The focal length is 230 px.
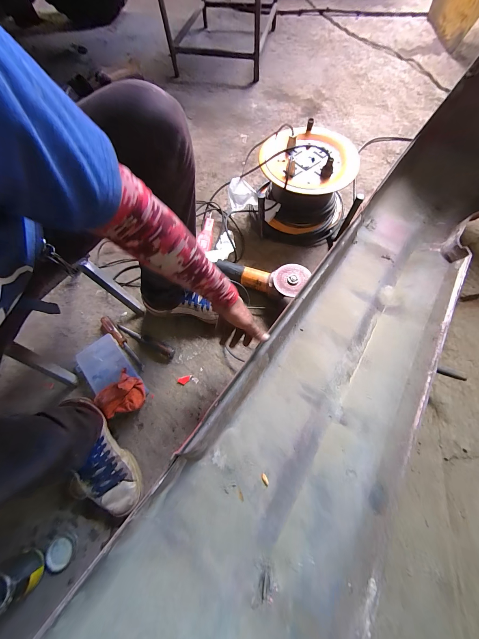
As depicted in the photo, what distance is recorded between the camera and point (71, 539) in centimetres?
49.7

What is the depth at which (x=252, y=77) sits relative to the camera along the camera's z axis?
1231 millimetres

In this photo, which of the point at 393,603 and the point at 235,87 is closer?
the point at 393,603

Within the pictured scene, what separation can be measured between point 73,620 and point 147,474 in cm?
24.7

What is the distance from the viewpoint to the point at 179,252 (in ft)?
1.12

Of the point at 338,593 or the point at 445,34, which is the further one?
the point at 445,34

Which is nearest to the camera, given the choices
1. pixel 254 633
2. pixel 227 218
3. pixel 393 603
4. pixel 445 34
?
pixel 254 633

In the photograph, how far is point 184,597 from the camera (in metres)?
0.34

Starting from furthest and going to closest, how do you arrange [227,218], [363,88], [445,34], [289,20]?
[289,20] > [445,34] > [363,88] > [227,218]

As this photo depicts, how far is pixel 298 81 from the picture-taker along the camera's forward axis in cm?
119.4

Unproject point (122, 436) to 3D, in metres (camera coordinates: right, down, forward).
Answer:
(-0.287, 0.287, 0.577)

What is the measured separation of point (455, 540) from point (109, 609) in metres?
0.66

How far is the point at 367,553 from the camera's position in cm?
34.7

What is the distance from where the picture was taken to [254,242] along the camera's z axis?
0.81 metres

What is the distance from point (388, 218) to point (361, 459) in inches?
30.56

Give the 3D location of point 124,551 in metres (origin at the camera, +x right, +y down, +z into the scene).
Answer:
(-0.173, 0.348, 0.352)

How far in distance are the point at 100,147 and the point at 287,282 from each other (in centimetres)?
49.7

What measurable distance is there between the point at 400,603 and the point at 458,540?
175 mm

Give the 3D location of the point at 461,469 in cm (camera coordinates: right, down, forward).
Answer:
(52.4, 35.3, 55.3)

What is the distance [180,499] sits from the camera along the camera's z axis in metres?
0.41

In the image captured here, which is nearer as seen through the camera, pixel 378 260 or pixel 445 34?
pixel 378 260

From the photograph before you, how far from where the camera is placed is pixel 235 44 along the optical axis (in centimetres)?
151.3

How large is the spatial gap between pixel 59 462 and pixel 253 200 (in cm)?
74.5
